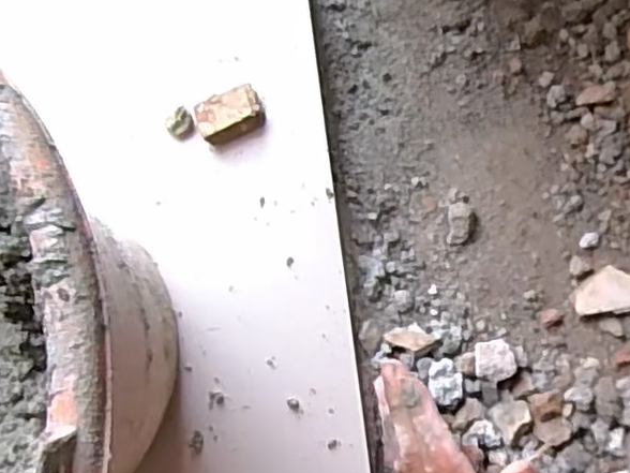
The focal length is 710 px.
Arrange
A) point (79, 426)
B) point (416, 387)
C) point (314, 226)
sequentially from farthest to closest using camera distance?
point (314, 226) > point (416, 387) > point (79, 426)

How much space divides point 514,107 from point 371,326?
160mm

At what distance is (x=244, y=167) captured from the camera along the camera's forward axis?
414 mm

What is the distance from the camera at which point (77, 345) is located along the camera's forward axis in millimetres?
215

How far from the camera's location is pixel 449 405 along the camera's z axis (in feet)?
1.331

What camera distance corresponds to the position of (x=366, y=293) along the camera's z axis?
1.376 ft

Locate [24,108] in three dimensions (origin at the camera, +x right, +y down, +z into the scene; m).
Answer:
(-0.093, -0.041, 0.231)

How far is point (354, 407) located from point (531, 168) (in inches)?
6.96

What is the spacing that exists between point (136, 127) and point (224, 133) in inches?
2.21

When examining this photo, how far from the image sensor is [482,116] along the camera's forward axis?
0.429m

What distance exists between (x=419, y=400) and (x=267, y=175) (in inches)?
6.02

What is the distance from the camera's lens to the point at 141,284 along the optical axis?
363 millimetres

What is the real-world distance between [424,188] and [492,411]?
0.137 m

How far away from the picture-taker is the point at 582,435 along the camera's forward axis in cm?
39.1

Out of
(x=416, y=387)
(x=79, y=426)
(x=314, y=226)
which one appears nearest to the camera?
(x=79, y=426)

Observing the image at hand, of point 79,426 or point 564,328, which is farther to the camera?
point 564,328

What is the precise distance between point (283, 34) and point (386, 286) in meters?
0.161

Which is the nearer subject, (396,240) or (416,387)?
(416,387)

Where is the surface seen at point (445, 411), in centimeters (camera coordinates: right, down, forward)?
(7.5, 10.1, 40.9)

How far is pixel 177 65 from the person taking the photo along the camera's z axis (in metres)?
0.421

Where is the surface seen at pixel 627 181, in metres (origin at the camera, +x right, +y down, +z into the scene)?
(0.186, -0.033, 0.415)

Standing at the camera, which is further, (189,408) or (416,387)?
(189,408)

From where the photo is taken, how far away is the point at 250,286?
0.411 meters
